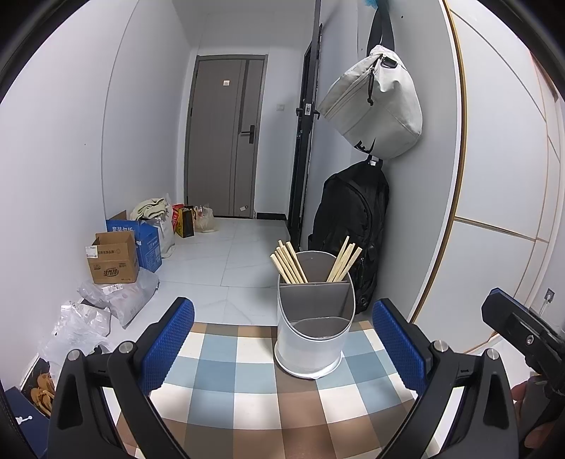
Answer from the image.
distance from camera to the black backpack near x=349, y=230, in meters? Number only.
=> 0.487
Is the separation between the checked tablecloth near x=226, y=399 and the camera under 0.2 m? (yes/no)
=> no
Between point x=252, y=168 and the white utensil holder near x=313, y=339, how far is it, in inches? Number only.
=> 93.3
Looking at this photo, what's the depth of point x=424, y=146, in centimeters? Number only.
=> 36.8
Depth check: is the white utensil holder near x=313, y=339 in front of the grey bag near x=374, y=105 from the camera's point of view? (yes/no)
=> yes
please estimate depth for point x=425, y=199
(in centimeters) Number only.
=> 38.3
